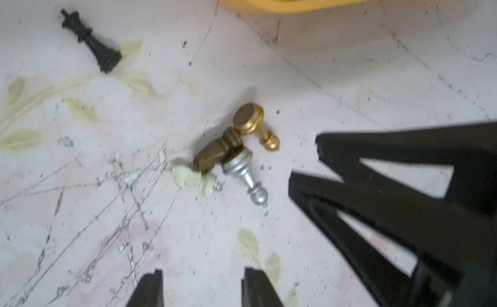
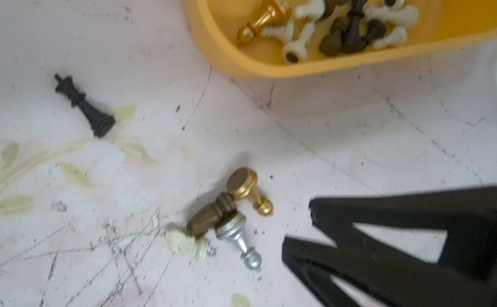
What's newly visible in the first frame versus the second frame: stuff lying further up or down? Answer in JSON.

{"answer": "down"}

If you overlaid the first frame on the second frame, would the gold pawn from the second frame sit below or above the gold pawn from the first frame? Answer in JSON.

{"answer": "below"}

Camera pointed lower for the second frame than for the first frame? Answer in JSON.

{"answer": "no"}

